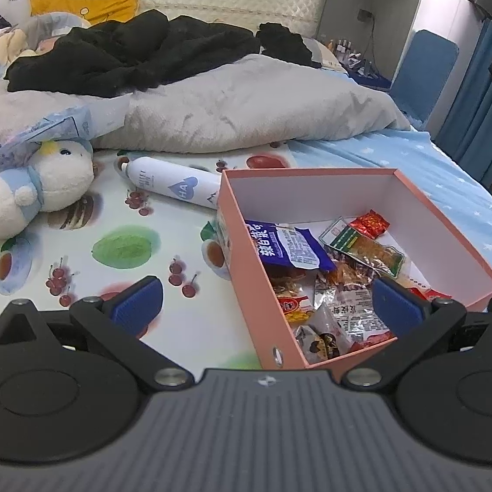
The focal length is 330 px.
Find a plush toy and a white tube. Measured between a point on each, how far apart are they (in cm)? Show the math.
Plush toy: at (56, 176), depth ≈ 42.7 cm
White tube: at (165, 178), depth ≈ 53.9 cm
Difference across the image ≈ 15.2 cm
Depth difference = 53.9 - 42.7 = 11.2 cm
Total distance = √(difference across the image² + depth difference²) = √(15.2² + 11.2²) = 18.9 cm
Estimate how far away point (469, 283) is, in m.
0.427
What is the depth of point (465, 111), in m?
2.138
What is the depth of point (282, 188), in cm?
51.9
